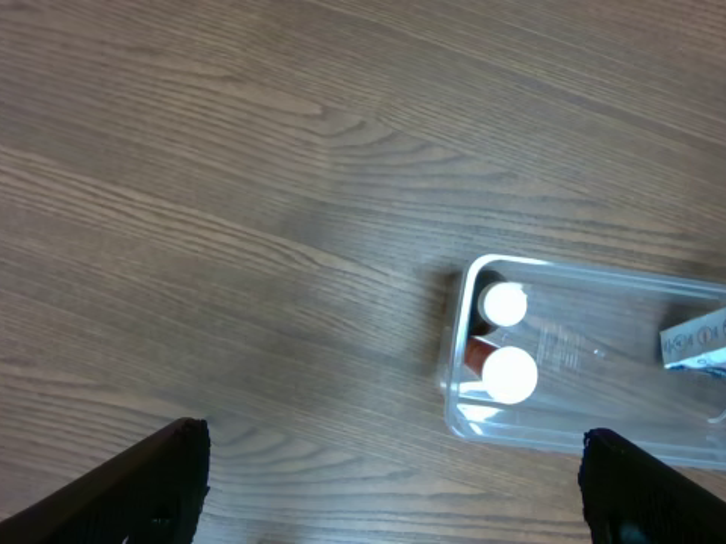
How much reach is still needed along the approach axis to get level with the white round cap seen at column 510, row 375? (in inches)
7
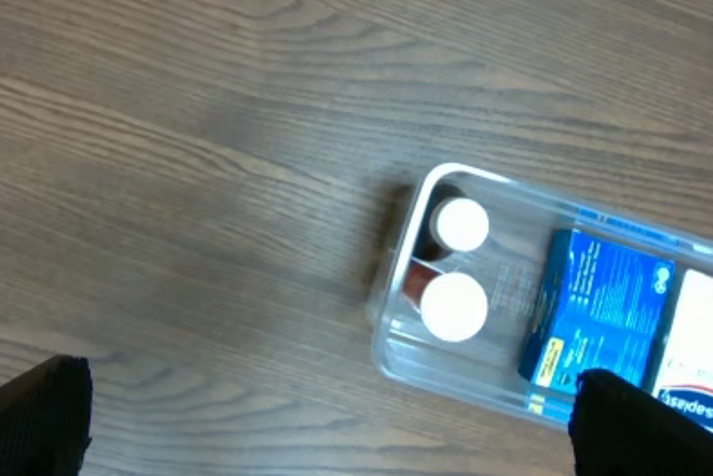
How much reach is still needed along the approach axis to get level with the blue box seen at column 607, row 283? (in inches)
11
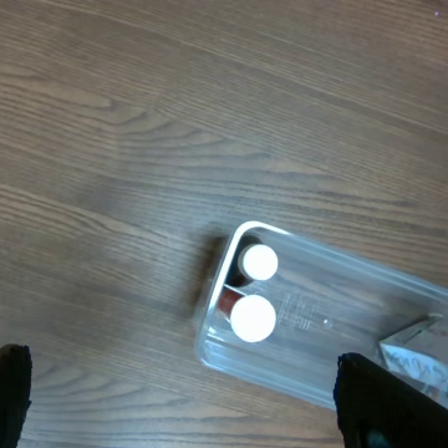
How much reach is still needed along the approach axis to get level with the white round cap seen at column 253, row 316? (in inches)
7
